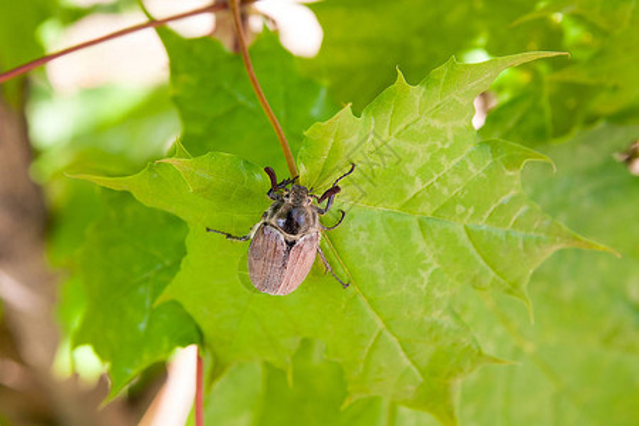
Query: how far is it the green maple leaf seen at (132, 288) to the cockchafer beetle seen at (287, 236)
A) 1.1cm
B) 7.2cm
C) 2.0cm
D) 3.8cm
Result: D
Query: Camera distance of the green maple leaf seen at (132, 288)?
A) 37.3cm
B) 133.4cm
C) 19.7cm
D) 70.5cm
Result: C
